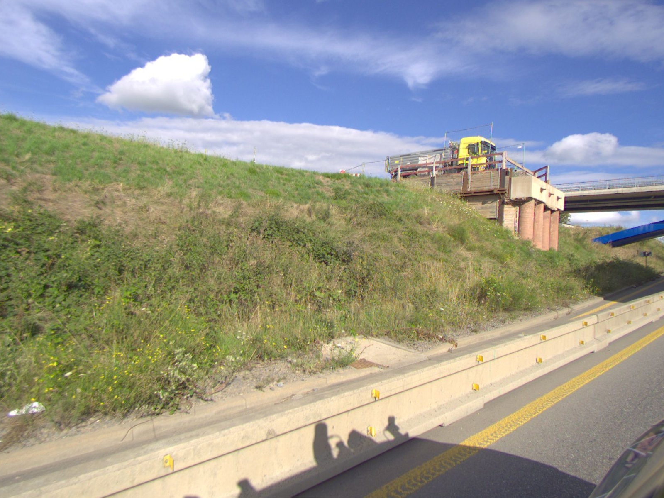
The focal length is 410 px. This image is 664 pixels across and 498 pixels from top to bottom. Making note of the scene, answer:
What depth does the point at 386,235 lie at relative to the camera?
52.3ft

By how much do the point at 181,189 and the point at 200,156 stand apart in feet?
16.2

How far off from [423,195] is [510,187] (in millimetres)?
6070

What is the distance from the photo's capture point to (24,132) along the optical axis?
13.4 metres

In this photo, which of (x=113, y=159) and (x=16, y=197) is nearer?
(x=16, y=197)

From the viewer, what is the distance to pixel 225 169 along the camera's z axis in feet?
59.5

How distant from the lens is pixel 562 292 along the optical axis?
466 inches

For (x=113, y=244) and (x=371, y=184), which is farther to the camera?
(x=371, y=184)

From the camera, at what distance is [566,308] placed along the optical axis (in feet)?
32.4

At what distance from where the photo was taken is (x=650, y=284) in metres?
18.1

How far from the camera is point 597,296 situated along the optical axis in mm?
12396

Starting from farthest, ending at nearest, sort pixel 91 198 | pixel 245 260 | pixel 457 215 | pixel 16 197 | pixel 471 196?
pixel 471 196 > pixel 457 215 > pixel 91 198 > pixel 16 197 > pixel 245 260

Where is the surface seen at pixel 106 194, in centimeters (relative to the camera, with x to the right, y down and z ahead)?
(-677, -159, 1200)

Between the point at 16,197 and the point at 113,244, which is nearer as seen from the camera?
the point at 113,244

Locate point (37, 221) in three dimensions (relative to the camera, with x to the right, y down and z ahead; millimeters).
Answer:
(-5956, -532, 8016)

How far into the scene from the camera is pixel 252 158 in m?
21.3

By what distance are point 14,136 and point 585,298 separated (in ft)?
58.4

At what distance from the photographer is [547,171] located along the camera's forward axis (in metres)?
29.2

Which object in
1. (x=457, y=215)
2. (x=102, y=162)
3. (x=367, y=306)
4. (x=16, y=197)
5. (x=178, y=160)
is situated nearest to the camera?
(x=367, y=306)

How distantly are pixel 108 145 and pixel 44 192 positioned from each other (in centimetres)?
540

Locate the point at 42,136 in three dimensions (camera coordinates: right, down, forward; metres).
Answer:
(-10.10, -3.77, 13.81)

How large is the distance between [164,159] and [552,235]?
2489cm

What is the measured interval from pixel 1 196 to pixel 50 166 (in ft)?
8.76
